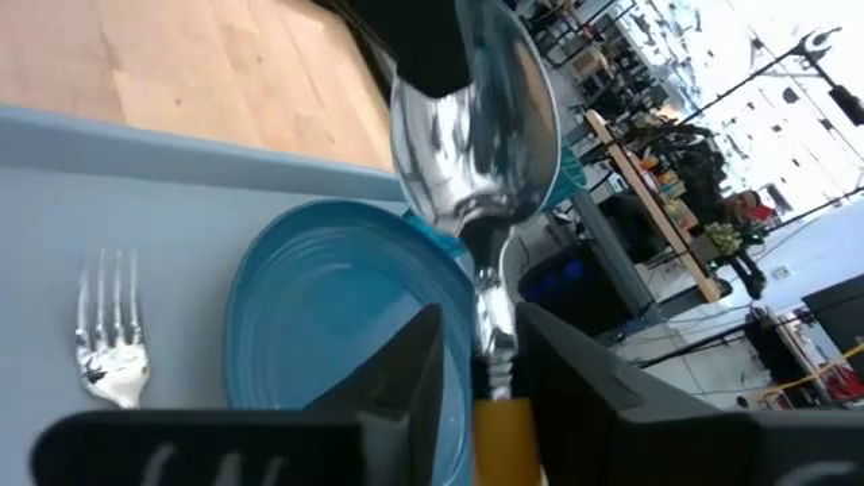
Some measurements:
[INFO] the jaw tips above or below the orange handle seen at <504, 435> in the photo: Above.
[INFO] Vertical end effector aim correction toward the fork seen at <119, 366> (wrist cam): Down.
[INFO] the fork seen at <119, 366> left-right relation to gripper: Left.
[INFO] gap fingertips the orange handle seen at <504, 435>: 0.031 meters.
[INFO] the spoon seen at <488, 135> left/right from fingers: 0.003 meters to the right.
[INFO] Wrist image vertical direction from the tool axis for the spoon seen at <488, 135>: Up.
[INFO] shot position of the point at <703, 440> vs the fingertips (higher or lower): Lower.
